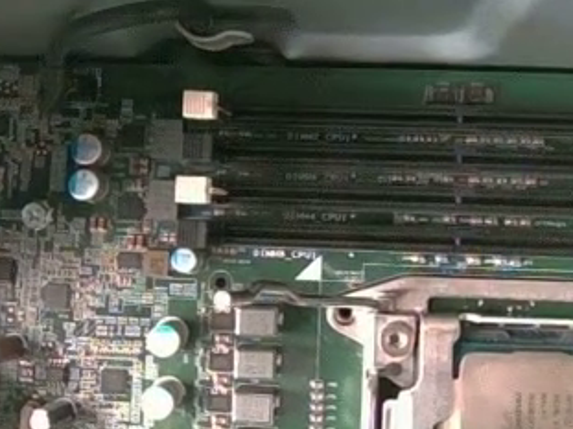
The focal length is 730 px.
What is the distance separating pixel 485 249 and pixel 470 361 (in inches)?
1.09

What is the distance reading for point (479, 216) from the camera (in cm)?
18.2

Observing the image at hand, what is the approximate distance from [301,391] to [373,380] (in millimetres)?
19

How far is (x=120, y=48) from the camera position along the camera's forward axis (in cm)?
18.4

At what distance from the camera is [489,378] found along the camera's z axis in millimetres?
175

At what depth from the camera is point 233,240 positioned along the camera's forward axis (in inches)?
7.34

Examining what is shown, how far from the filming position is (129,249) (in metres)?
0.19

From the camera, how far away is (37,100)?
0.645 feet

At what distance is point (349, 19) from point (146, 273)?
3.25 inches

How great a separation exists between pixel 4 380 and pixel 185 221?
0.223ft

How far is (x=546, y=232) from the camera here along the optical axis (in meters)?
0.18

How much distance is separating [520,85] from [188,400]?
11.7 centimetres

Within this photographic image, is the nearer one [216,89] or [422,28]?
[422,28]

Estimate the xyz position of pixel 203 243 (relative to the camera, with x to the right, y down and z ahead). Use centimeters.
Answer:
(-1.9, 0.7, 17.2)

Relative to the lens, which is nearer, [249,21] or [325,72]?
[249,21]

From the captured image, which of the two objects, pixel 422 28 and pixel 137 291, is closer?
pixel 422 28

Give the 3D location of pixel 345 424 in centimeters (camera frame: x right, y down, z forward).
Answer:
(1.5, 5.2, 18.8)

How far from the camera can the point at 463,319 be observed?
0.18m

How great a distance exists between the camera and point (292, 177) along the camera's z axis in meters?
0.19

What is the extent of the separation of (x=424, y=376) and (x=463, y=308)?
2.0cm

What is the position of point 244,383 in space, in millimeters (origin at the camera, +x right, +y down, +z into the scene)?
(-10, 42, 188)
